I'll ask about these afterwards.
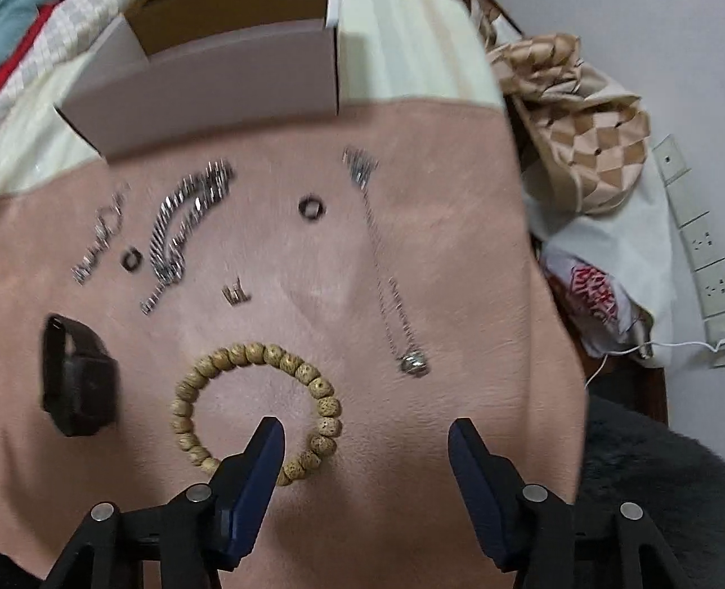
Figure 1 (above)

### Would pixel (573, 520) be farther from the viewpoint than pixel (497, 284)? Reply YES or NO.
NO

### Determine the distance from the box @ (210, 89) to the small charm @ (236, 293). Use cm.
12.5 cm

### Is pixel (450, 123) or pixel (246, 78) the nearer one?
pixel (246, 78)

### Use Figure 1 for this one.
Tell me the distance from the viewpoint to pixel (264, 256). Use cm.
17.0 cm

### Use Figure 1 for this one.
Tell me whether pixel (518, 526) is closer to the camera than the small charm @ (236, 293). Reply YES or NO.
YES

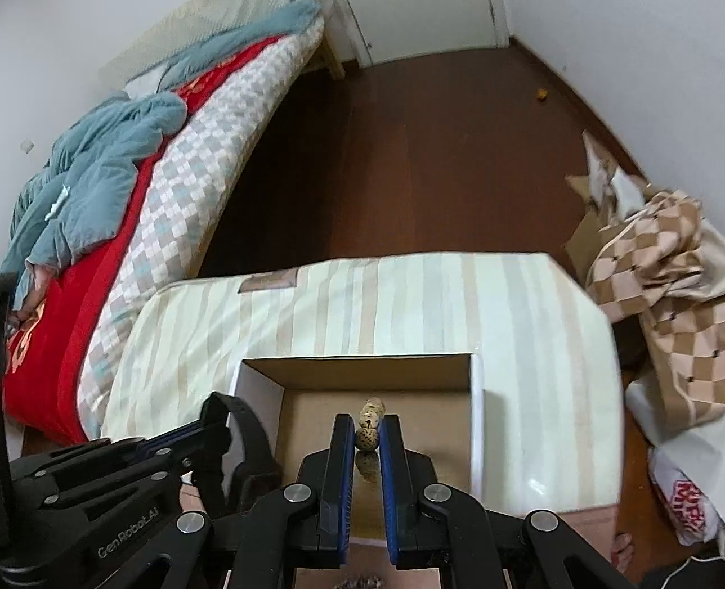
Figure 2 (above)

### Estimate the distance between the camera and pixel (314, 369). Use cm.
25.3 cm

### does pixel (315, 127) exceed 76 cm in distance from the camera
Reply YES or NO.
YES

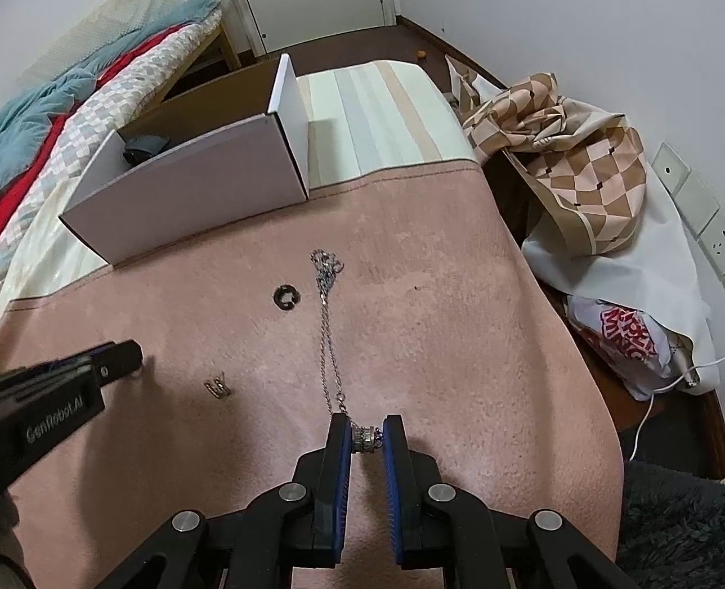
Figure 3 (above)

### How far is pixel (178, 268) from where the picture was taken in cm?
21.3 cm

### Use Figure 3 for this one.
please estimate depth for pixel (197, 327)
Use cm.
18.4 cm

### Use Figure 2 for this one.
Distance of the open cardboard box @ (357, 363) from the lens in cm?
23.5 cm

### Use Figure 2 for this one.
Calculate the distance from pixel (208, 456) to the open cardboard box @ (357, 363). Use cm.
11.7 cm

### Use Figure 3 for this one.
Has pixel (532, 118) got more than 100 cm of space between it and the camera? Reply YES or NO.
NO

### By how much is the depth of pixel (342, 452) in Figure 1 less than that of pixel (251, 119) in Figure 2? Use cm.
65.2 cm

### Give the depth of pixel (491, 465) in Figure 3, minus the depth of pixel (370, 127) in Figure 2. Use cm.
-122.1 cm

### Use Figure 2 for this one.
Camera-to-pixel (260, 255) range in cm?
109.7 cm

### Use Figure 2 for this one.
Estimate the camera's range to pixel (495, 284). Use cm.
29.1 cm

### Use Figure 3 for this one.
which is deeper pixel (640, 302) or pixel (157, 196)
pixel (640, 302)

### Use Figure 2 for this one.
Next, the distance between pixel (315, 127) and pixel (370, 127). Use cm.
30.4 cm

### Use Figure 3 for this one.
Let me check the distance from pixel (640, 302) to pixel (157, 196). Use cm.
59.1 cm

